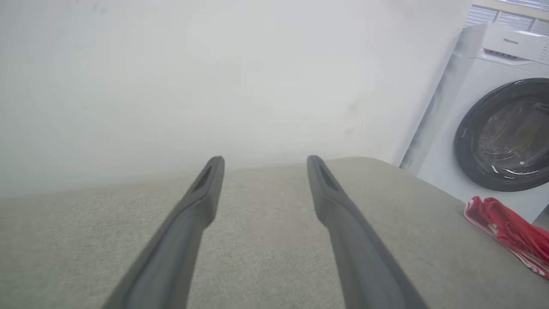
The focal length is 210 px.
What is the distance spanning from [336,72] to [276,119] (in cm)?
25.2

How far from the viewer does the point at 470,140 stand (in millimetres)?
955

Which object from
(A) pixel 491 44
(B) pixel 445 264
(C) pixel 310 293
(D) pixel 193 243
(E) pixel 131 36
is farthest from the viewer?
(A) pixel 491 44

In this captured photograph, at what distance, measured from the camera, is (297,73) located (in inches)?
23.87

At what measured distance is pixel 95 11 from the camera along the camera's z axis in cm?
35.8

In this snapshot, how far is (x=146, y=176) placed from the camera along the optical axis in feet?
1.692

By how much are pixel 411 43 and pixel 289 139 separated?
619 millimetres

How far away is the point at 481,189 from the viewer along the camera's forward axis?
98.1cm

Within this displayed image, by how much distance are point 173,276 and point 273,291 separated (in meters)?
0.185

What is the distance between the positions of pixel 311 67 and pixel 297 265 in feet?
1.773

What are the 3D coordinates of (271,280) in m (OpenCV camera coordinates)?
(-0.003, 0.139, 0.212)

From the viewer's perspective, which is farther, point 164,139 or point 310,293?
point 164,139

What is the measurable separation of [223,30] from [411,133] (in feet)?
3.449

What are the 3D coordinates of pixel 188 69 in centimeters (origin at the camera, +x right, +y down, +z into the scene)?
(-19.3, -16.9, 46.9)

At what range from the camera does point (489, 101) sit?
0.874m

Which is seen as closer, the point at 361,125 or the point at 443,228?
the point at 443,228

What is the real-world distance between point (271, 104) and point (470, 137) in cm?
98.9

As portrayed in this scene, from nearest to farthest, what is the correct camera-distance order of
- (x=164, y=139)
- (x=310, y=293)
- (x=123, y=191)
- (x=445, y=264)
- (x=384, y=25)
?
(x=310, y=293), (x=445, y=264), (x=123, y=191), (x=164, y=139), (x=384, y=25)

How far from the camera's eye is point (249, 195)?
0.344m

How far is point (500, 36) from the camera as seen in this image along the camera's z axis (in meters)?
0.787

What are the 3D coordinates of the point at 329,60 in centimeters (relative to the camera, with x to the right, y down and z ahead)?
(16.8, -25.9, 64.5)

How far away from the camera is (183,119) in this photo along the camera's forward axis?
0.506 m

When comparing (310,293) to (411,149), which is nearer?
(310,293)
